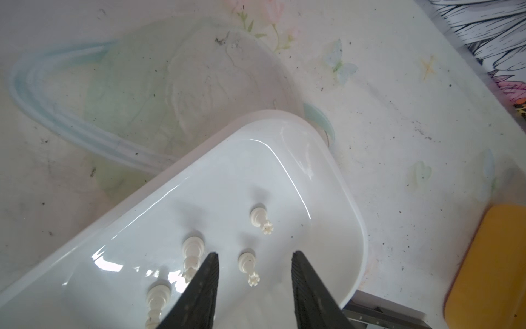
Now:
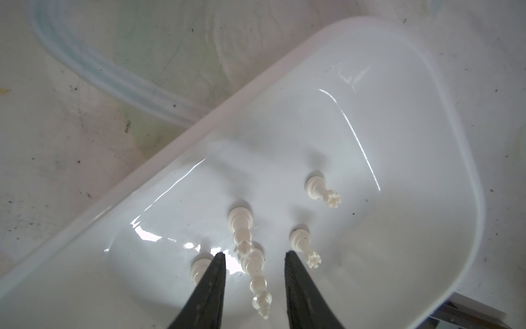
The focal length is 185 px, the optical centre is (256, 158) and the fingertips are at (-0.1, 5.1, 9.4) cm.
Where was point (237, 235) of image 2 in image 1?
[186, 262]
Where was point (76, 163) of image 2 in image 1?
[40, 205]
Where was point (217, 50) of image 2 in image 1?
[175, 110]
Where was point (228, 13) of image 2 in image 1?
[184, 83]
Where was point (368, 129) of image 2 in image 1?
[295, 172]
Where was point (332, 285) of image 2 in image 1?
[272, 300]
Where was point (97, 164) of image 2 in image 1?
[61, 205]
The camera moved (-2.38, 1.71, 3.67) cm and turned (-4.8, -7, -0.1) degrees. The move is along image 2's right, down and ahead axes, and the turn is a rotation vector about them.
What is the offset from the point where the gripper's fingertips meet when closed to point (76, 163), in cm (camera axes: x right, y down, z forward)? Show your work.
In image 1: (40, 205)
Lens distortion: small, but non-square pixels can throw off triangulation
Estimated depth ≈ 12.4 cm
Right of the camera = (x − centre x) × depth ÷ focal length = (76 − 256) × 12.4 ÷ 185 = -12.1 cm
Down from the camera = (y − centre y) × depth ÷ focal length = (163 − 158) × 12.4 ÷ 185 = 0.3 cm
Offset = (right, down, depth) − fingertips = (-12.1, 0.3, 12.4) − (-0.1, 5.1, 9.4) = (-12.0, -4.8, 3.0) cm
If I closed now, would that point be between the fingertips? no
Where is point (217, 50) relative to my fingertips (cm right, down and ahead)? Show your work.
In image 1: (175, 110)
Lens distortion: small
Without the rotation = (175, 110) rotated by (4.8, 7, 0.1) degrees = (199, 95)
Disparity in y = 95 − 50 = 45 px
Pixels from centre = 95 − 158 = -63 px
Depth = (focal length × move down − pixels from centre × move ahead) ÷ disparity = (185 × 1.71 − (-63) × 3.67) ÷ 45 = (316.35 − (-231.21)) ÷ 45 = 547.56 ÷ 45 = 12.2 cm
Right of the camera ≈ -2.6 cm
Down from the camera ≈ -6.6 cm
Offset = (right, down, depth) − fingertips = (-2.6, -6.6, 12.2) − (-0.1, 5.1, 9.4) = (-2.5, -11.7, 2.8) cm
If I closed now, would that point be between the fingertips? no
